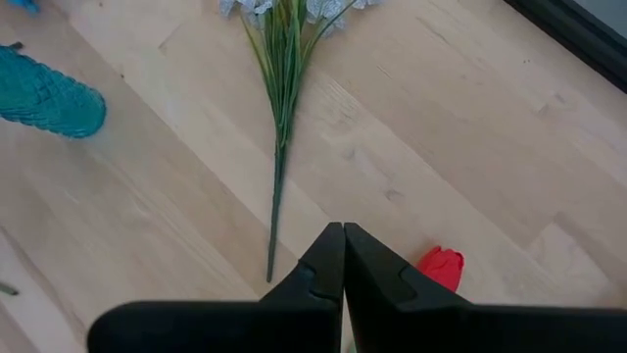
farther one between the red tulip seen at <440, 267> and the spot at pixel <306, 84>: spot at pixel <306, 84>
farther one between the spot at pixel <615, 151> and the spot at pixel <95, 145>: spot at pixel <95, 145>
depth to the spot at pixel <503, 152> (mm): 270
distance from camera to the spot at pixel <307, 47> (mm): 292
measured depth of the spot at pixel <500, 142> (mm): 272
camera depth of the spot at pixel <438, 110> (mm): 280
